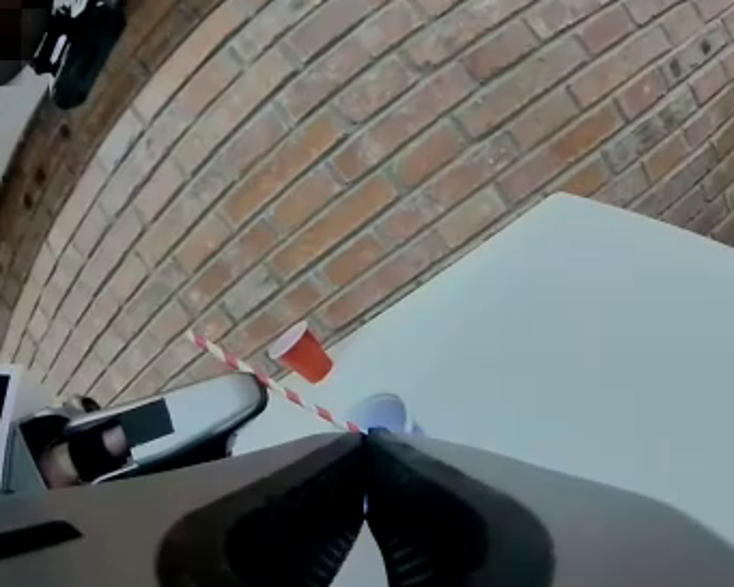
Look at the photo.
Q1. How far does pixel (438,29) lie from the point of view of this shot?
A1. 15.1 inches

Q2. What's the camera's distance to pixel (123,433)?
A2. 5.4 inches

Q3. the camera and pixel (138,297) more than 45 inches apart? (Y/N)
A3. N

